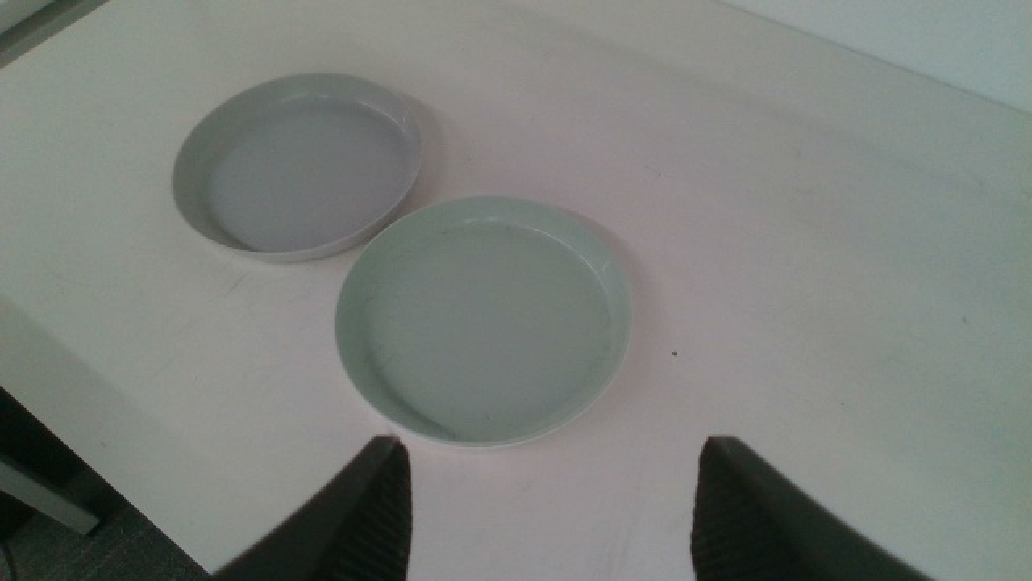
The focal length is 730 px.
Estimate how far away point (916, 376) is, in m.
0.43
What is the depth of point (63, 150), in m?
0.59
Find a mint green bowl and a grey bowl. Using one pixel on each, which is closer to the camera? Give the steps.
Mint green bowl: pixel (482, 317), depth ~ 46.6 cm
Grey bowl: pixel (299, 162), depth ~ 55.9 cm
Depths: 46.6 < 55.9
Closer: mint green bowl
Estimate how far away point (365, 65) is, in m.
0.61
